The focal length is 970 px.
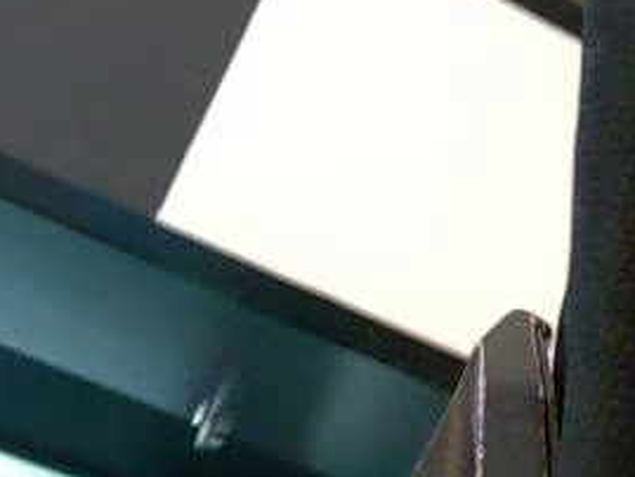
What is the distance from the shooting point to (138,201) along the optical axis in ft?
3.128

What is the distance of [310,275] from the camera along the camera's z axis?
985 mm

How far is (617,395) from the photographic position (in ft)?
0.228

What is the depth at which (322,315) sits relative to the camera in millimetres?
988

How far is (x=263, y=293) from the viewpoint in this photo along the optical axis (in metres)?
0.977

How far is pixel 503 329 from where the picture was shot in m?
0.089

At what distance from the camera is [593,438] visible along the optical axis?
2.76 inches
